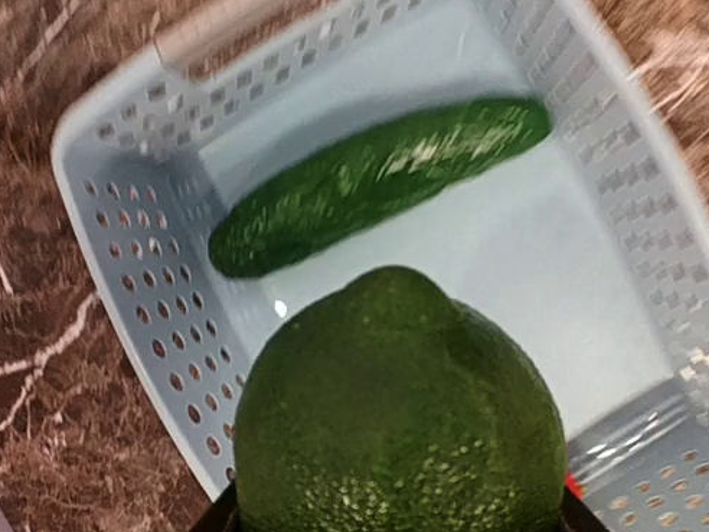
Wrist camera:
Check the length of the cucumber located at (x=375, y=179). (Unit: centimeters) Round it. About 17cm.
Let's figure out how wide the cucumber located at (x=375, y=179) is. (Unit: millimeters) Around 40mm across.
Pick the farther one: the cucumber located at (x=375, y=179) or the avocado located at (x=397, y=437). The cucumber is more distant.
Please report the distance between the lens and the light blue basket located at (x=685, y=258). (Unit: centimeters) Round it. Estimated at 17cm.
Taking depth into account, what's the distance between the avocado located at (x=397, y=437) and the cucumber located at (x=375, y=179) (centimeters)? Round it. The distance is about 15cm.
